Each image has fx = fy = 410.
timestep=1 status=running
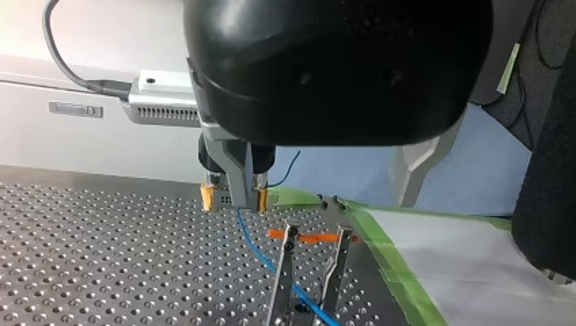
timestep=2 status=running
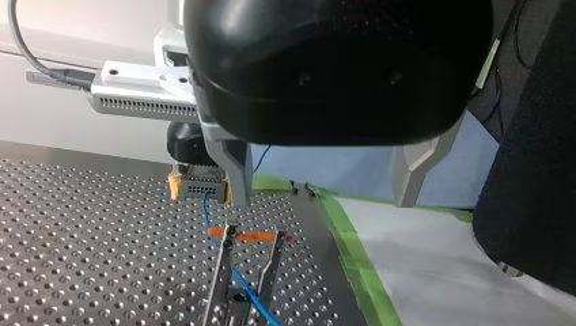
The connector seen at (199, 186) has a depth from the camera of 16.3 inches.
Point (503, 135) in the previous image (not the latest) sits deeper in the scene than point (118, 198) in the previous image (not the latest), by 18.2 inches.
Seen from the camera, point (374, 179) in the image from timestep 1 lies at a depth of 30.8 inches.
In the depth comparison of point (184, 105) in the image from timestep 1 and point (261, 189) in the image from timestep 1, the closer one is point (184, 105) in the image from timestep 1.
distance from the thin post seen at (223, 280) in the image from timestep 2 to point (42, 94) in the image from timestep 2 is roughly 39.3 inches
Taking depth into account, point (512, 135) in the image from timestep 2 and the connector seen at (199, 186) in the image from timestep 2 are 20.4 inches apart.
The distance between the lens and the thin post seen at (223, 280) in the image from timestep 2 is 8.1 inches.
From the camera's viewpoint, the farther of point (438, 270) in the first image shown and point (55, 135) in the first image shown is point (55, 135) in the first image shown.
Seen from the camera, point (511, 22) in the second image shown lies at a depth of 40.3 inches.
